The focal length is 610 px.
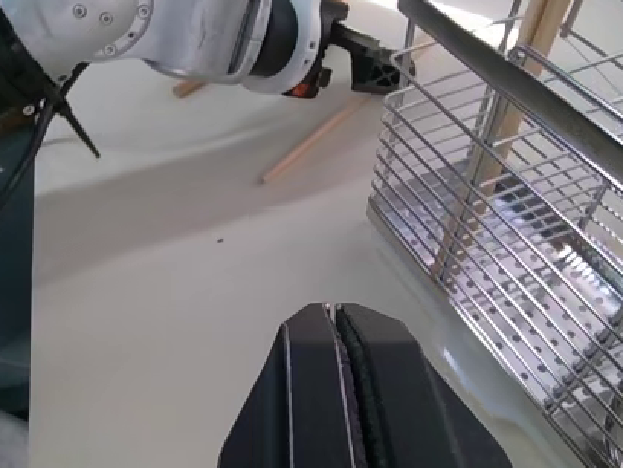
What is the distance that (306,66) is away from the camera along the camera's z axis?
0.355 m

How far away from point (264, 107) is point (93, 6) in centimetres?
17.2

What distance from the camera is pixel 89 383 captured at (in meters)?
0.278

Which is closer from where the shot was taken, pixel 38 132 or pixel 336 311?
pixel 336 311

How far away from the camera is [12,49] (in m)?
0.261

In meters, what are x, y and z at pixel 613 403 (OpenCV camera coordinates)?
(0.119, 0.068, 0.249)

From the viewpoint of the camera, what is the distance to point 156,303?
1.020 ft

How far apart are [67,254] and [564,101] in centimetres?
26.0

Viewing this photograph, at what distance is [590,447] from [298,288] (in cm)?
15.1

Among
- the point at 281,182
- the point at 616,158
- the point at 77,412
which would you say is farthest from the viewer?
the point at 281,182

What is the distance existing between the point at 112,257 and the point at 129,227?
0.080 ft

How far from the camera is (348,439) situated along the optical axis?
0.064 meters

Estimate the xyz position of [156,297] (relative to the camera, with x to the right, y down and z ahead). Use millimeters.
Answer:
(-82, 34, 314)

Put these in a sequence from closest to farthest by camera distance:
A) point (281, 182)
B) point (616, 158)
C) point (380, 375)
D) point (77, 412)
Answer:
point (380, 375), point (616, 158), point (77, 412), point (281, 182)

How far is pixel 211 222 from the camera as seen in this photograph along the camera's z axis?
1.156 ft

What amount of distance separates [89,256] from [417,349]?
0.289 m

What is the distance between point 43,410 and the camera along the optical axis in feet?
0.875

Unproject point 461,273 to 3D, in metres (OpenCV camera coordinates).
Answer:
(0.073, 0.020, 0.307)

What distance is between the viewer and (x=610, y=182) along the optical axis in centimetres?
18.5

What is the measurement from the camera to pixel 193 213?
0.357 m

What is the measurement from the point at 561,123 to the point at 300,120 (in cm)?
24.4

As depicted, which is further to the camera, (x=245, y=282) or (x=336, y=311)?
(x=245, y=282)
